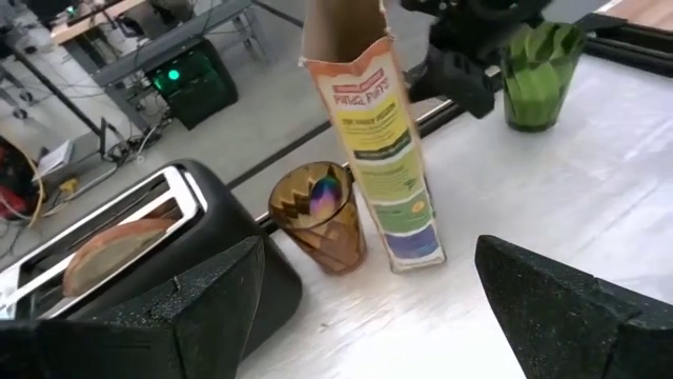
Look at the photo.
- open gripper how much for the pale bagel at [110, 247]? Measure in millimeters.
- 28 mm
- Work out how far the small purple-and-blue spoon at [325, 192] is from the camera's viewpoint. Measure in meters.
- 0.339 m
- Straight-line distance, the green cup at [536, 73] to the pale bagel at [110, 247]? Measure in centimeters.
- 46.0 cm
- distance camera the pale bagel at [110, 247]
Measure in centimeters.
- 25.0 cm
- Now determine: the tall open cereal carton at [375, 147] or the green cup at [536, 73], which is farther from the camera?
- the green cup
